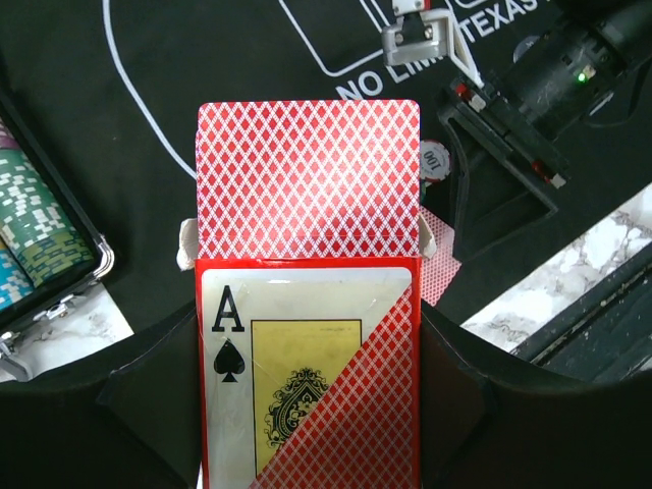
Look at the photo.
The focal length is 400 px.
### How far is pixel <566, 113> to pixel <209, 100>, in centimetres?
It's about 26.8 cm.

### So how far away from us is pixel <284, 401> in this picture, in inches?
About 4.4 in from the camera.

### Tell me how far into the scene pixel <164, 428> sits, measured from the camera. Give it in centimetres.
About 9.0 cm.

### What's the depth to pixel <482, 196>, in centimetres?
27.6 cm.

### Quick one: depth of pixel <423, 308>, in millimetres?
Around 122 mm.

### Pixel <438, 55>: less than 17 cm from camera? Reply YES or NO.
NO

